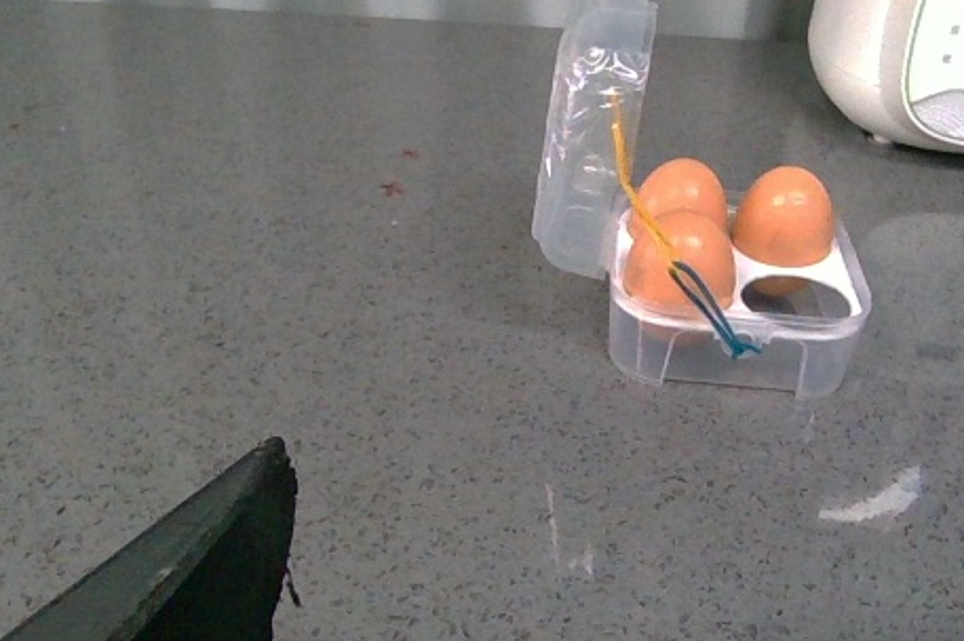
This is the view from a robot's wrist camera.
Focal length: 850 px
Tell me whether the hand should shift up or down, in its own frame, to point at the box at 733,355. down
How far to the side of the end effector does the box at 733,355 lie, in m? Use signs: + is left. -0.054
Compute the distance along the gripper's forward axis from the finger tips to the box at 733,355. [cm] 17.9
